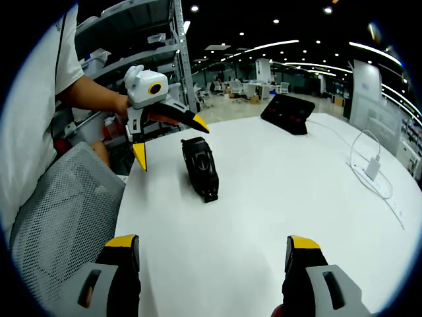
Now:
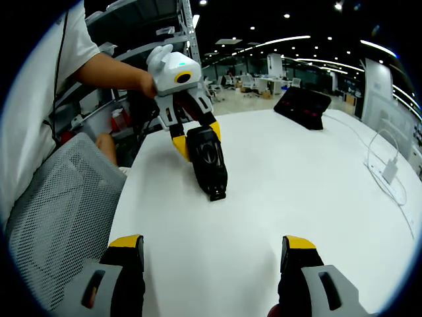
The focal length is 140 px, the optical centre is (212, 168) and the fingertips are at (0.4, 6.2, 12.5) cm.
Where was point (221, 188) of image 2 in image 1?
[214, 191]
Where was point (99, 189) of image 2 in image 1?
[99, 196]
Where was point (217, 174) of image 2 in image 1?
[210, 179]
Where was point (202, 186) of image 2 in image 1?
[197, 190]
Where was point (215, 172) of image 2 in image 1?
[209, 178]
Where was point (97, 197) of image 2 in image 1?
[98, 203]
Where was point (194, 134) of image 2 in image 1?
[190, 145]
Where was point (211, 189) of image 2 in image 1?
[205, 192]
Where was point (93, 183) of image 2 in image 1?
[94, 190]
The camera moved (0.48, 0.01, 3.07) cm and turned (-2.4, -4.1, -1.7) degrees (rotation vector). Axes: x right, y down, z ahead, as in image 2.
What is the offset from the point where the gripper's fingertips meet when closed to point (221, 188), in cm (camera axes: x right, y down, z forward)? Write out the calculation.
Match in image 1: (214, 191)
Lens distortion: small
With the camera's turn undone = (214, 191) rotated by (2.4, 4.1, 1.7) degrees = (223, 185)
Disparity in y = 185 − 188 = -3 px, too small to triangulate
Estimated depth ≈ 20.1 cm
Right of the camera = (x − centre x) × depth / focal length = (221 − 212) × 20.1 / 140 = 1.3 cm
Down from the camera = (y − centre y) × depth / focal length = (188 − 168) × 20.1 / 140 = 2.9 cm
From the fingertips = (right, down, depth) − fingertips = (1.3, 2.9, 20.1) − (0.4, 6.2, 12.5) = (0.9, -3.3, 7.6) cm
Is that point where the fingertips would close? no
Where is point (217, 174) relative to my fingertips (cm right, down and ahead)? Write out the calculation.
Match in image 1: (210, 179)
Lens distortion: small
With the camera's turn undone = (210, 179) rotated by (2.4, 4.1, 1.7) degrees = (220, 173)
Disparity in x = 220 − 217 = 3 px, too small to triangulate
Estimated depth ≈ 19.5 cm
Right of the camera = (x − centre x) × depth / focal length = (217 − 212) × 19.5 / 140 = 0.7 cm
Down from the camera = (y − centre y) × depth / focal length = (174 − 168) × 19.5 / 140 = 0.8 cm
From the fingertips = (right, down, depth) − fingertips = (0.7, 0.8, 19.5) − (0.4, 6.2, 12.5) = (0.3, -5.4, 7.0) cm
Is that point where the fingertips would close? no
